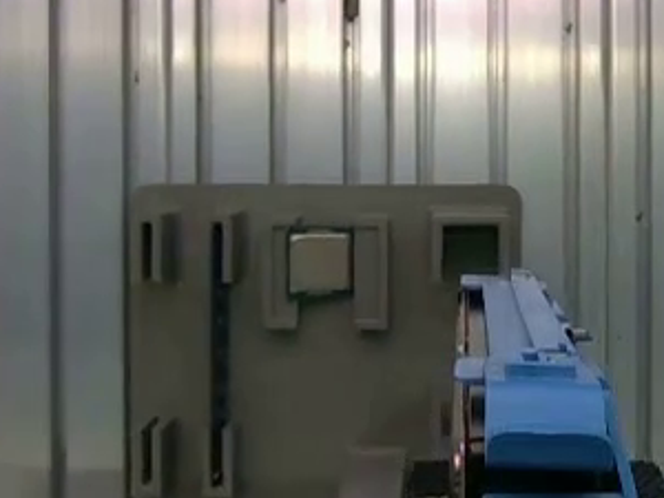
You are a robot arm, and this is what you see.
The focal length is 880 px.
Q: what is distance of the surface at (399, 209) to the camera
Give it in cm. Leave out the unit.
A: 46.9
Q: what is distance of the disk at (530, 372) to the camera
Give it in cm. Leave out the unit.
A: 13.7
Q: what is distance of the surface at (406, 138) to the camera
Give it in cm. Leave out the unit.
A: 47.3
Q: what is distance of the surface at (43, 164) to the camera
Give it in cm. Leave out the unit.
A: 50.1
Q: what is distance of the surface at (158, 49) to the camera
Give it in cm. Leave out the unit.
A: 48.8
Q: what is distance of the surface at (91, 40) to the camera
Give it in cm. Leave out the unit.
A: 49.2
